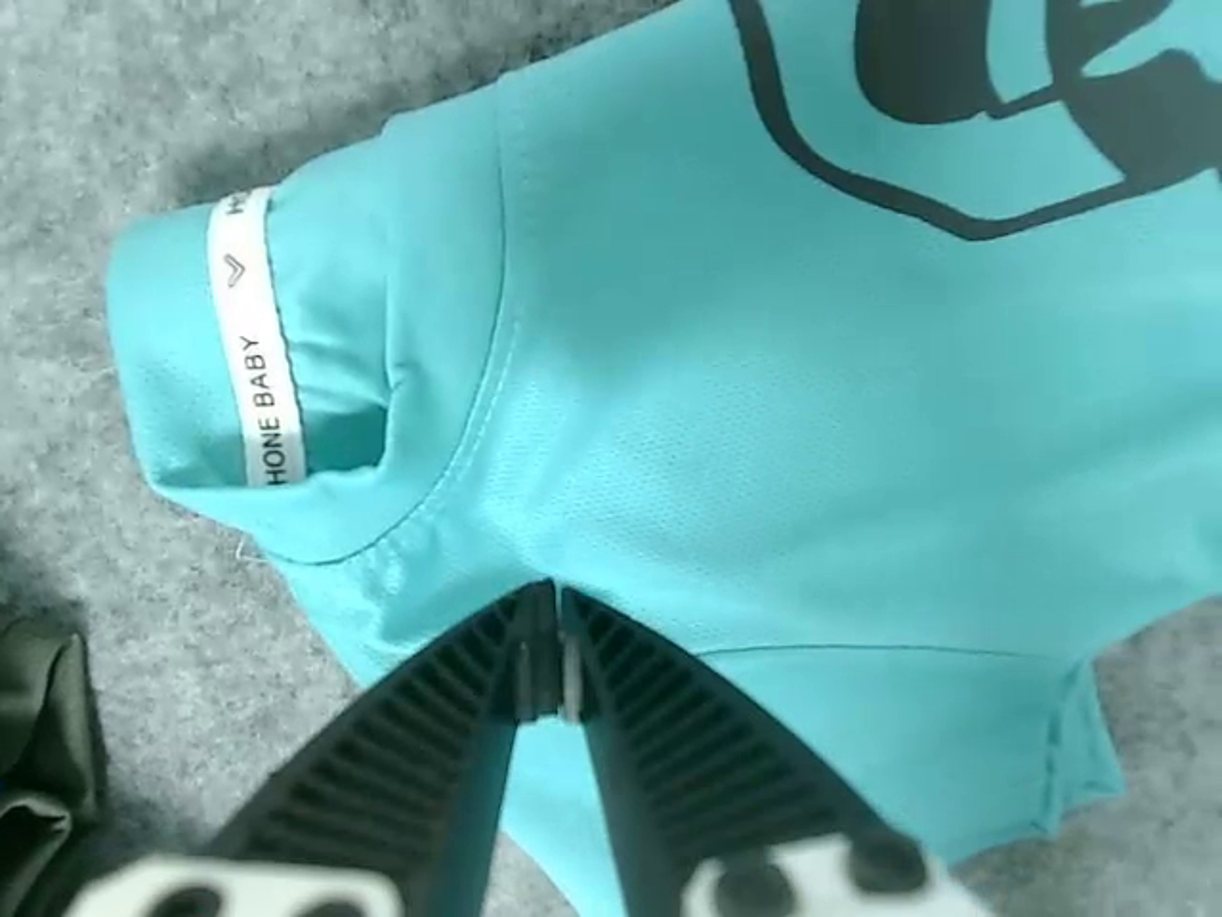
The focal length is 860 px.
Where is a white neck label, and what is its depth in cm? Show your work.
Location: (258, 344)
Edge pixels: (237, 196), (271, 485)
Span in pixels = √((271 − 237)² + (485 − 196)²) = 291 px
Physical span ≈ 4.9 cm
Depth = focal length × physical span ÷ span in pixels = 860 × 4.9 ÷ 291 = 14.5 cm
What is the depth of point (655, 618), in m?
0.177
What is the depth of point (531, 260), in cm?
14.9
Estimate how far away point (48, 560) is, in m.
0.189
